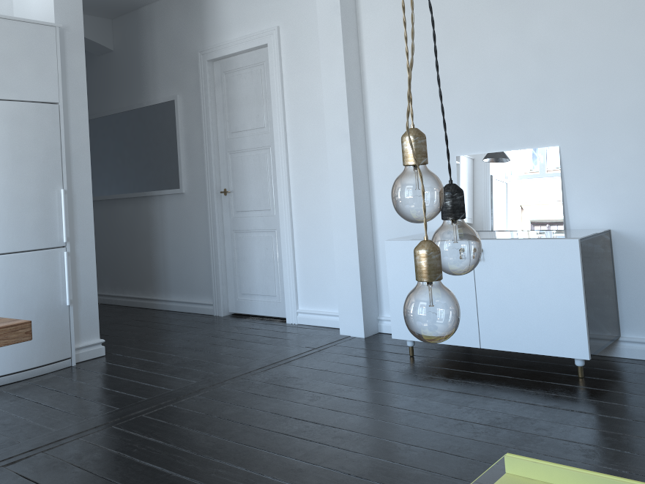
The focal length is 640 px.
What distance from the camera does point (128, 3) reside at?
625 centimetres

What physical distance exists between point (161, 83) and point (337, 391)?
13.1ft

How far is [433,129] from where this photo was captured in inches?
174

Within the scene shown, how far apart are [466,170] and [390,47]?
1.08 metres

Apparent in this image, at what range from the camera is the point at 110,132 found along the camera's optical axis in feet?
22.7

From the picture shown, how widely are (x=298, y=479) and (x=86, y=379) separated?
2134 millimetres

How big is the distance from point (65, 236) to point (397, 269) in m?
2.26

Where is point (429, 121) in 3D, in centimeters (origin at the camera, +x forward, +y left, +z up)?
(442, -74, 83)

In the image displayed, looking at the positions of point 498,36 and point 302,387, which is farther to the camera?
point 498,36

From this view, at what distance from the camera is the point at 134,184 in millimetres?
6712

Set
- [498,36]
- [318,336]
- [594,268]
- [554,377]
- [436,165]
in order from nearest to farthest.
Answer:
[554,377] < [498,36] < [436,165] < [318,336] < [594,268]

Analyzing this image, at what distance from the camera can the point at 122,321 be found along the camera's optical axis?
613 cm

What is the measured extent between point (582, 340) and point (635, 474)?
1.07 m

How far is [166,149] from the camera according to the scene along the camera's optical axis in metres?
6.31

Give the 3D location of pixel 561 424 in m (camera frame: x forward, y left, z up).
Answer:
(2.89, -1.02, -0.77)

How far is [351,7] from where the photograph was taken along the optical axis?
4.66 meters

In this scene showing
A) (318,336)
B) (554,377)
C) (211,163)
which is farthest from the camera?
(211,163)

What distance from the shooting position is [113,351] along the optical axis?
4.90 m

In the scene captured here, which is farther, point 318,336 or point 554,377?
point 318,336

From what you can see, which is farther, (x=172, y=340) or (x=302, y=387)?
(x=172, y=340)

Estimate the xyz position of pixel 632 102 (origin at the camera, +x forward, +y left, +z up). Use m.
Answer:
(3.58, -1.76, 0.78)

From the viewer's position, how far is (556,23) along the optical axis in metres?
3.78

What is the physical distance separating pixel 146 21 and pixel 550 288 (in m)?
4.89
